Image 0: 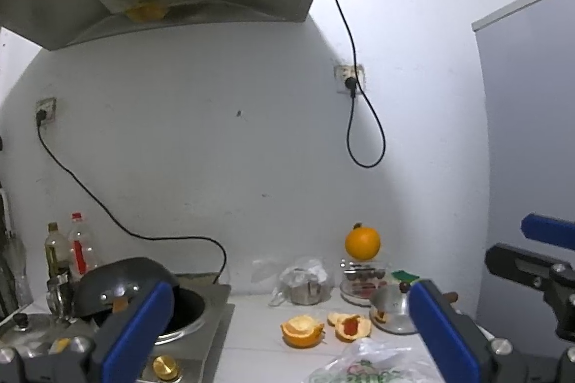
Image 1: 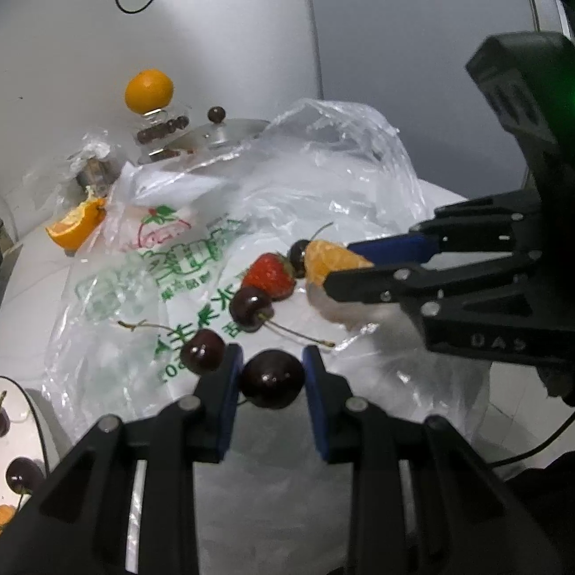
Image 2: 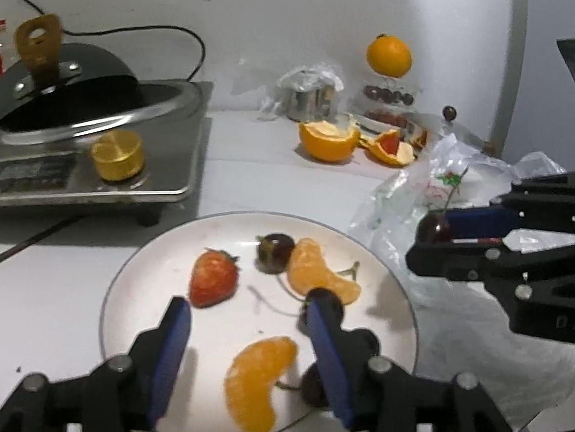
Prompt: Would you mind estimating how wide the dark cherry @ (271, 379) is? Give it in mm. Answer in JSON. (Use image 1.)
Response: {"result_mm": 25}

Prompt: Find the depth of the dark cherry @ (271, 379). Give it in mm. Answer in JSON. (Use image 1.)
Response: {"result_mm": 102}

